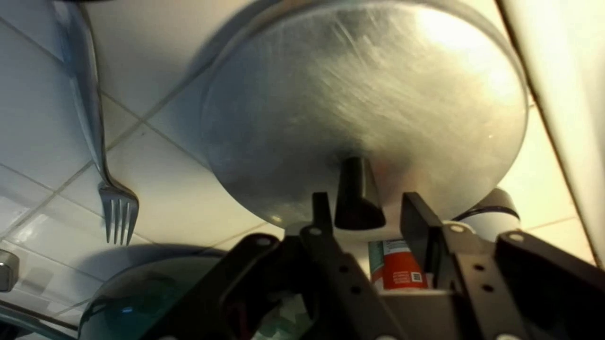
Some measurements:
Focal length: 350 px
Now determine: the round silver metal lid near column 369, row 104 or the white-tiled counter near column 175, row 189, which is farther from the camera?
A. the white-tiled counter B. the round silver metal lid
A
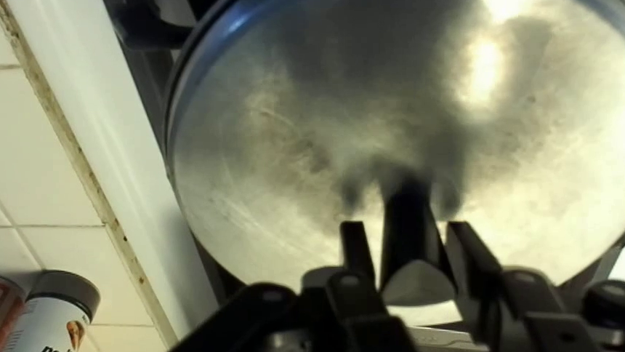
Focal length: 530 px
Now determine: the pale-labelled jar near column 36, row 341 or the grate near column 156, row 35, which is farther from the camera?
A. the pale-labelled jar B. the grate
A
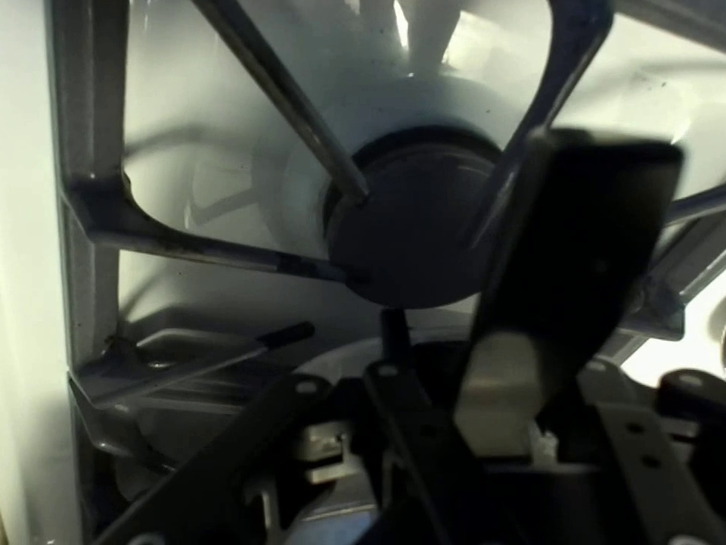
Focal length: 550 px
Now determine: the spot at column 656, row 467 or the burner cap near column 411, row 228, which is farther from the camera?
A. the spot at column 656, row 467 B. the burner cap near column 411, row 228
B
